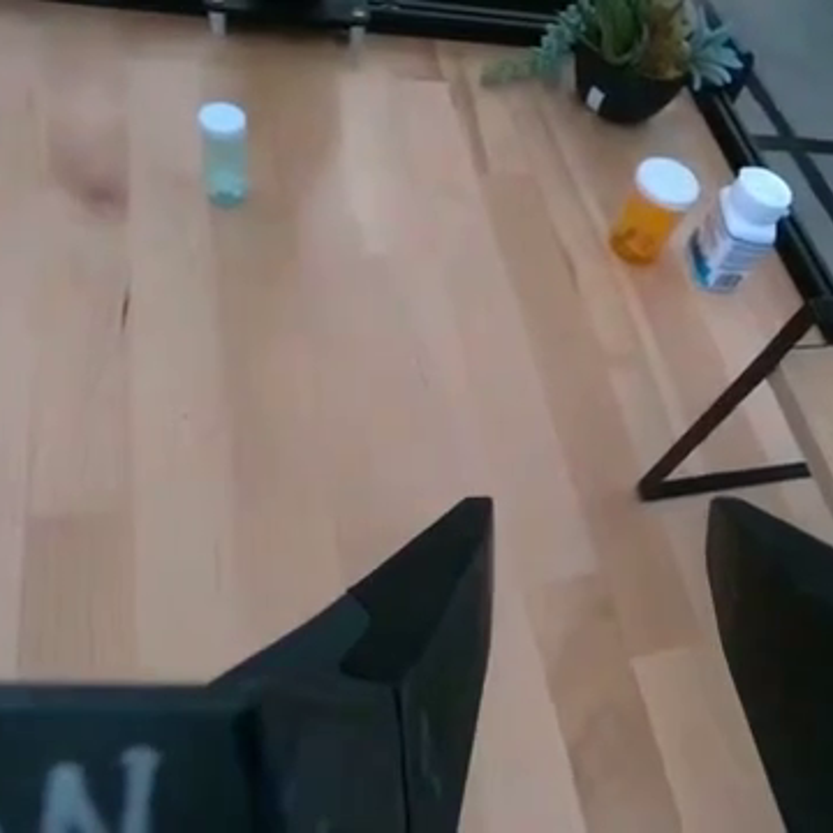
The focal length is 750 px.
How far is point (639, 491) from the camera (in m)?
0.453
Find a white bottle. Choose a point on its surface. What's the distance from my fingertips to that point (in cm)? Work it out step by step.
Where the fingertips would meet: pixel (593, 539), depth ≈ 10.9 cm
White bottle: pixel (734, 239), depth ≈ 52.6 cm
Ahead = object depth - fingertip depth = 52.6 - 10.9 = 41.7 cm
Right of the fingertips ≈ 14.0 cm
Down from the fingertips ≈ -14.1 cm
Straight-line distance = √(ahead² + right² + down²) = √(41.7² + 14.0² + (-14.1)²) = 46.2 cm
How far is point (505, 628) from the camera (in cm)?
38.8
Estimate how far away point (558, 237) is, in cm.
55.7
